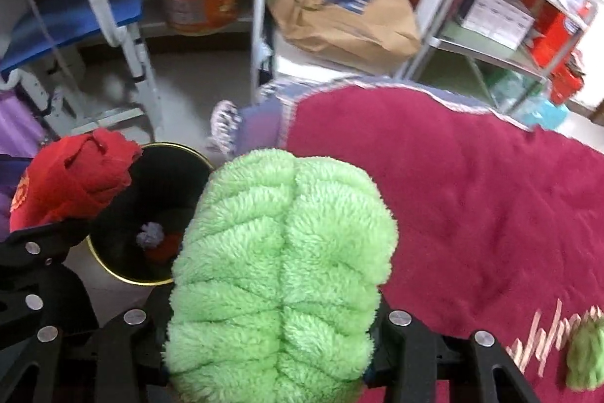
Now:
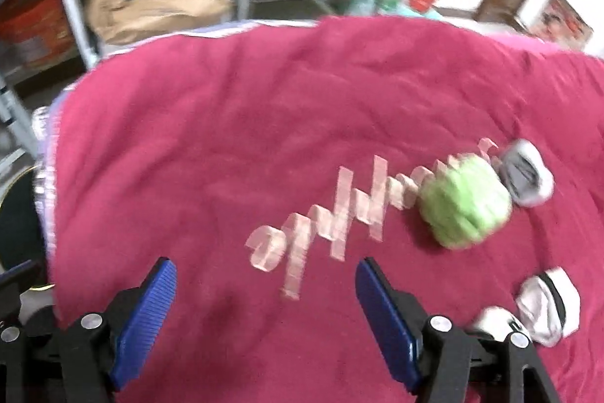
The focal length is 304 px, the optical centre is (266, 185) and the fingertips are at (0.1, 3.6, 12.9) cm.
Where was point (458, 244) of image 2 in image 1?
[578, 388]
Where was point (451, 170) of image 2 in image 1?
[602, 331]
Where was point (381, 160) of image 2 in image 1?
[560, 303]
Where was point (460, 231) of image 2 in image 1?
[587, 380]
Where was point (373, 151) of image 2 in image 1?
[557, 293]
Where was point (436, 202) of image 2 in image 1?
[585, 354]
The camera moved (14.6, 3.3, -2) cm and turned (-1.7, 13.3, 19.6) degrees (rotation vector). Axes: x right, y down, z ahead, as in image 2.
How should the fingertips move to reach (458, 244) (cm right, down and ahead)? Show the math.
In image 1: (578, 388)
Lens distortion: too large to triangulate
Depth ≈ 19.4 cm
Right of the camera ≈ 14.5 cm
Down from the camera ≈ 4.4 cm
From the fingertips = (right, down, depth) − fingertips = (14.5, 4.4, 19.4) − (0.1, 3.6, 12.9) = (14.4, 0.8, 6.5) cm
Between the fingers? no
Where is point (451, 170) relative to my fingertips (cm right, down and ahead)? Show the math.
In image 1: (602, 331)
Lens distortion: too large to triangulate
Depth ≈ 19.4 cm
Right of the camera ≈ 13.6 cm
Down from the camera ≈ -1.1 cm
From the fingertips = (right, down, depth) − fingertips = (13.6, -1.1, 19.4) − (0.1, 3.6, 12.9) = (13.5, -4.7, 6.5) cm
Between the fingers? no
